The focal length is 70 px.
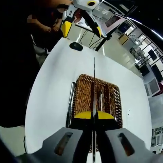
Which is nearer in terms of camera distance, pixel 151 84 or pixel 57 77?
pixel 57 77

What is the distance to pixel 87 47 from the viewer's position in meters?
0.545

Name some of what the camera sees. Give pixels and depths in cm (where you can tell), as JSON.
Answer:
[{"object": "thin metal utensil", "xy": [94, 78]}, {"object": "knife", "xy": [70, 102], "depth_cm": 30.3}]

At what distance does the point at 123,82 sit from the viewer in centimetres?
52.7

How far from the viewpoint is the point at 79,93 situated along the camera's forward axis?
334mm

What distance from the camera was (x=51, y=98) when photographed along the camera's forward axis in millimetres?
280

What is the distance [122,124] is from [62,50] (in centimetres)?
56.3

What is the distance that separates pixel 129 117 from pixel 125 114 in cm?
6.1

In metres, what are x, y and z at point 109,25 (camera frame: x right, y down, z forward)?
(0.218, -0.477, 0.435)

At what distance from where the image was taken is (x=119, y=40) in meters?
4.211

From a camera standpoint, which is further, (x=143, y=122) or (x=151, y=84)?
(x=151, y=84)

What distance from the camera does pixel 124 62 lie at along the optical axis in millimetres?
2742

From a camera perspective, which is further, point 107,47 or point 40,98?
point 107,47

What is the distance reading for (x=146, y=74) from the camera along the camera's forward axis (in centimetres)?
293.0

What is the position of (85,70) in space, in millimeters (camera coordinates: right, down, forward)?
(25, -68, 424)

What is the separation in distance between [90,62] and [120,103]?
325 millimetres

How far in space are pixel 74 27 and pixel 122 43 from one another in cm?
336.3

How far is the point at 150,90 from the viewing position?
1.262 metres
